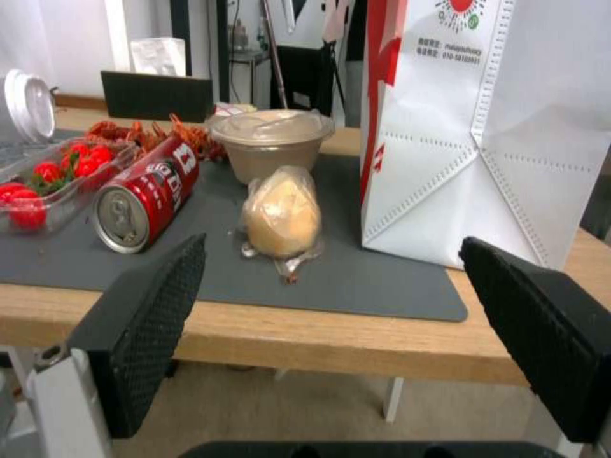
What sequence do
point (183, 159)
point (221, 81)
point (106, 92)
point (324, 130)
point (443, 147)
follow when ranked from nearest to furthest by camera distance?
point (443, 147) < point (183, 159) < point (324, 130) < point (106, 92) < point (221, 81)

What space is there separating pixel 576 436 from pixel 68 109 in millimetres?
975

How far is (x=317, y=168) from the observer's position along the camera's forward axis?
21.00 inches

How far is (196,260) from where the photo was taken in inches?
4.30

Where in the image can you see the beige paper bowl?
(272, 143)

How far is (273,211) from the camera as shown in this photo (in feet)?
0.954

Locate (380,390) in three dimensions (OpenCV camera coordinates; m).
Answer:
(0.279, 0.453, 1.166)

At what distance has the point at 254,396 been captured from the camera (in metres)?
1.075

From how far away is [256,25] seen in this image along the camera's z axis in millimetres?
2507

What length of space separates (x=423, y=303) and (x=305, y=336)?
0.110 m

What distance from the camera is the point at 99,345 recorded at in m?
0.067

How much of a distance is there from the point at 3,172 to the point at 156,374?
0.409 metres

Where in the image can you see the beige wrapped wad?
(282, 217)

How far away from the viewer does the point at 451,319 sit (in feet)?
0.833

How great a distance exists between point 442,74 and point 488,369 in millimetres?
185

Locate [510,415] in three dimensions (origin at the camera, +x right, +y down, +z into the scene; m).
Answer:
(0.765, 0.517, 1.151)

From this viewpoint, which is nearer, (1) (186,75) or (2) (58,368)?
(2) (58,368)

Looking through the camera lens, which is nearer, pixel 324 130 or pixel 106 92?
pixel 324 130

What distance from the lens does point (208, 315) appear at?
24.0 centimetres

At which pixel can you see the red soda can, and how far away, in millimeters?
(147,194), 292 millimeters
